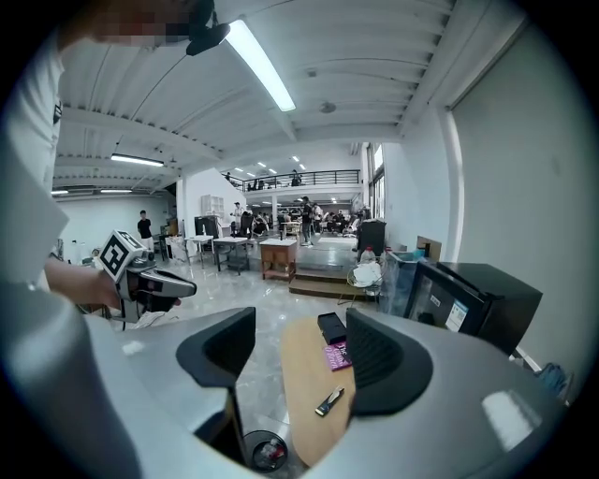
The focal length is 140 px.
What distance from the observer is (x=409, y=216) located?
2036 mm

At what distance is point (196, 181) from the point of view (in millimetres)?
3810

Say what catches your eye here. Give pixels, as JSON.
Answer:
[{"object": "trash bin", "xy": [263, 451]}]

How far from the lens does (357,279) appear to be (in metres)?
1.59

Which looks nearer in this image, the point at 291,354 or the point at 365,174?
the point at 291,354

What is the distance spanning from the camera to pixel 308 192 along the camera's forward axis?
542.8 cm

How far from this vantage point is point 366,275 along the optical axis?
1.55 meters

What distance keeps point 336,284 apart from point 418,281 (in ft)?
6.16

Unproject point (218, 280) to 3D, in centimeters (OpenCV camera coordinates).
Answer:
(-167.9, 85.8, 263.3)

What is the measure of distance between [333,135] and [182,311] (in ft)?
12.42

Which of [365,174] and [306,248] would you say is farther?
[365,174]

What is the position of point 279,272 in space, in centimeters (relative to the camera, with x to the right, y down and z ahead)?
(-40.5, 68.4, 278.5)

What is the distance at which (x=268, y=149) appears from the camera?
252.1 centimetres

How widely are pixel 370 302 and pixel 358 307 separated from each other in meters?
0.23

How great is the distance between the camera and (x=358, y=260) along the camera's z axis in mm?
2981

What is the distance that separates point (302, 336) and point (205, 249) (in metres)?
4.05

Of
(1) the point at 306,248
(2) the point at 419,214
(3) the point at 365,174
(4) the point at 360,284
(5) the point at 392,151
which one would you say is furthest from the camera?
(3) the point at 365,174

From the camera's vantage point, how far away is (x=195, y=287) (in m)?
0.24
